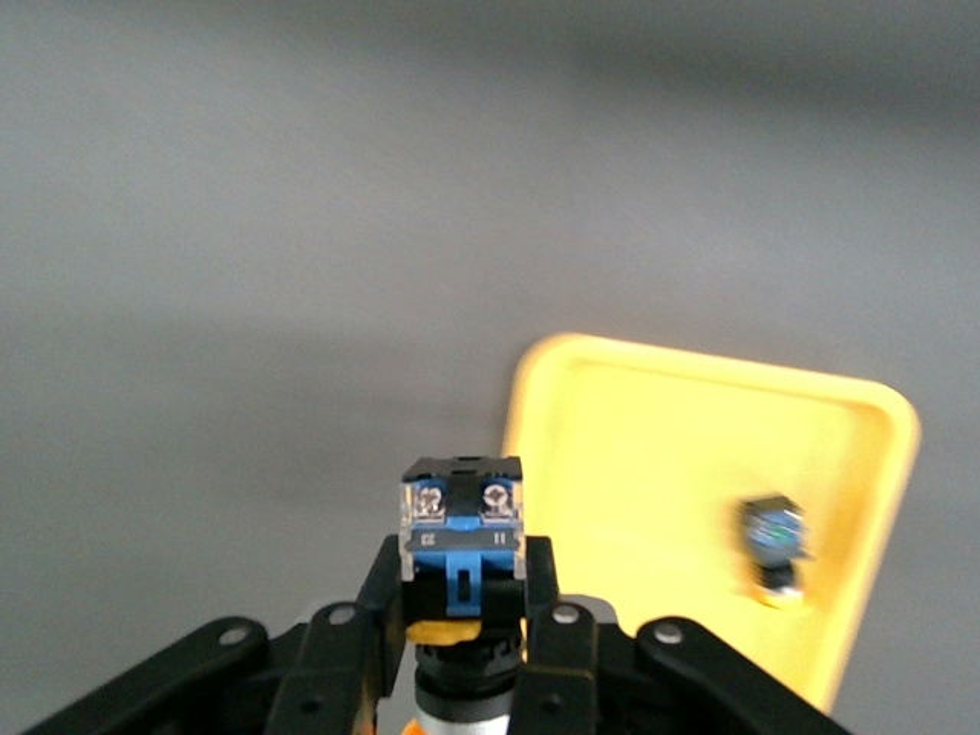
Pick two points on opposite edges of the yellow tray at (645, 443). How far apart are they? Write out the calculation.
Actual span: about 27.3 cm
Edges: (506, 433), (879, 556)
Span in pixels = sqrt((879 - 506)^2 + (556 - 433)^2) = 393 px
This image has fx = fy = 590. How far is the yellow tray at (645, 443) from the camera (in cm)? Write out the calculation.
Distance from the camera = focal length * actual span / span in pixels = 590 * 27.3 / 393 = 41.0 cm
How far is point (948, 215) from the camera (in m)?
0.383
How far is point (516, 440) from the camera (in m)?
0.402
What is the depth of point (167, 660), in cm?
10.5
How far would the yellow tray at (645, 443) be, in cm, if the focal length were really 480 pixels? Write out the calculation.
Distance from the camera = focal length * actual span / span in pixels = 480 * 27.3 / 393 = 33.3 cm
